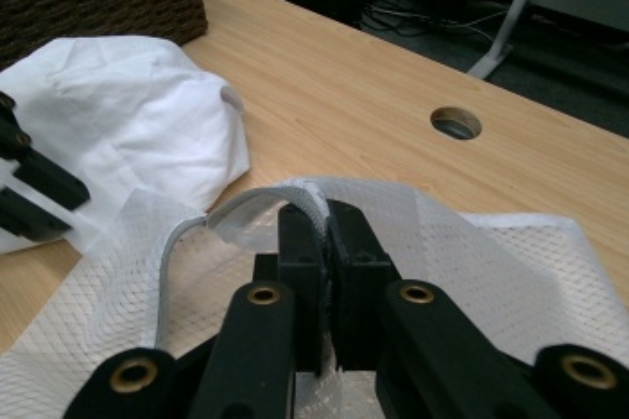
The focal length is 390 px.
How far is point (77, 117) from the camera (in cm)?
29.1
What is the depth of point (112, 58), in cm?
31.6
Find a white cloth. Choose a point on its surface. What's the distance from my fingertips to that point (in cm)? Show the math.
Where the fingertips would meet: at (315, 226), depth ~ 11.2 cm
White cloth: at (128, 115), depth ~ 30.0 cm
Forward = object depth - fingertip depth = 30.0 - 11.2 = 18.8 cm
Right of the fingertips ~ -12.9 cm
Down from the fingertips ~ -7.5 cm
Total distance = sqrt(forward**2 + right**2 + down**2) = sqrt(18.8**2 + (-12.9)**2 + (-7.5)**2) = 24.0 cm
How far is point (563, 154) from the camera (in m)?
0.36
